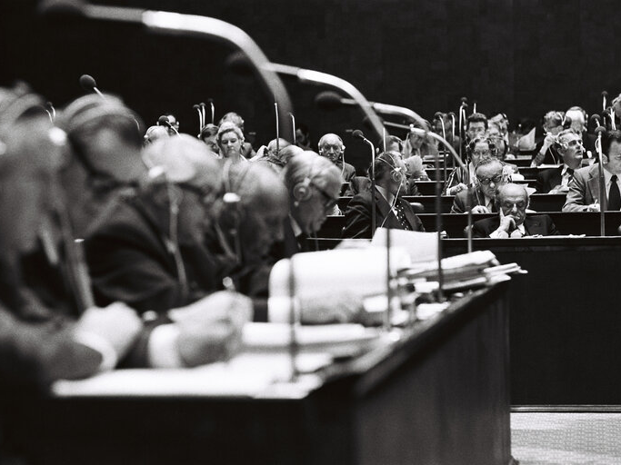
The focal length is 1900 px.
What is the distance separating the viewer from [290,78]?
4862mm

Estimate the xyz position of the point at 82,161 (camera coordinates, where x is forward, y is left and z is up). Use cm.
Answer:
(381, 46, 14)

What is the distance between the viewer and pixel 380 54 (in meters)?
25.9

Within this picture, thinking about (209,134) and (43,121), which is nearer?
(43,121)

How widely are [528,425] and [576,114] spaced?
10.6 metres

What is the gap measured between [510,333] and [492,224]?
82.5 inches

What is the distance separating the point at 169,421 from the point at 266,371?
1.43ft

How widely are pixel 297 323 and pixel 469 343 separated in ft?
3.84

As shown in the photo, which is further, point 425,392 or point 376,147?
point 376,147

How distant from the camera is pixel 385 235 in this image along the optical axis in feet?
23.8

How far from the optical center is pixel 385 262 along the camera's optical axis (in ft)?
17.4

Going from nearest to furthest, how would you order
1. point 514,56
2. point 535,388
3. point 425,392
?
point 425,392, point 535,388, point 514,56

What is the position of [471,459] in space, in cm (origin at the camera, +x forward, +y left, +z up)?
(578, -49, -69)

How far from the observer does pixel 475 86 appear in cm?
2579

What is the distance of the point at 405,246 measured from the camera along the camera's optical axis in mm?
7254

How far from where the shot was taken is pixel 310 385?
9.86 feet

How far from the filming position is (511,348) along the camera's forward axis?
36.2 ft

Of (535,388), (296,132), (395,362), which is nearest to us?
(395,362)

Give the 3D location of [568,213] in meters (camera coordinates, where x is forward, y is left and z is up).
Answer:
(13.07, -1.78, 0.13)

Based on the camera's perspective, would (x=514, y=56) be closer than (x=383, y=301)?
No

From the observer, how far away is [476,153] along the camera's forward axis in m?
17.1

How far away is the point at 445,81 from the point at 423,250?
18.7 m

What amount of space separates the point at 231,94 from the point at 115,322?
22137 millimetres
